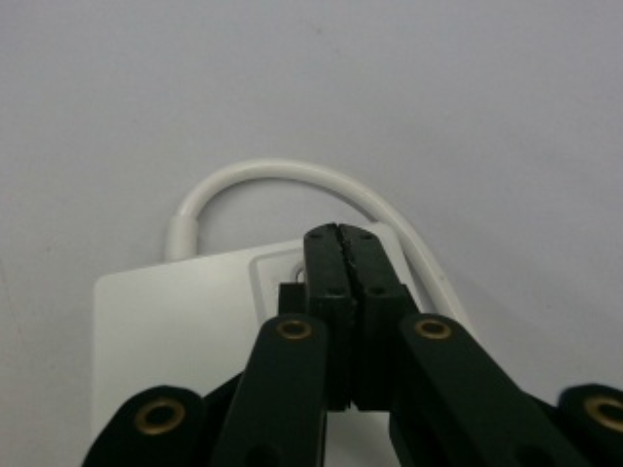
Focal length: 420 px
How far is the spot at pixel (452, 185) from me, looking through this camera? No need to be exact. The spot at pixel (452, 185) sits about 0.16 m away.
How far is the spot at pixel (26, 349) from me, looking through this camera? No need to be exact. The spot at pixel (26, 349) sits about 0.13 m away.
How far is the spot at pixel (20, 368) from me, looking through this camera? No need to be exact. The spot at pixel (20, 368) sits about 0.12 m away.
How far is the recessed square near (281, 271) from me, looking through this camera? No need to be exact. The recessed square near (281, 271) sits about 0.11 m away.
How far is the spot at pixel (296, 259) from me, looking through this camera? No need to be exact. The spot at pixel (296, 259) sits about 0.11 m away.
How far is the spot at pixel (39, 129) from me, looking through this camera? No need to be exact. The spot at pixel (39, 129) sits about 0.16 m away.
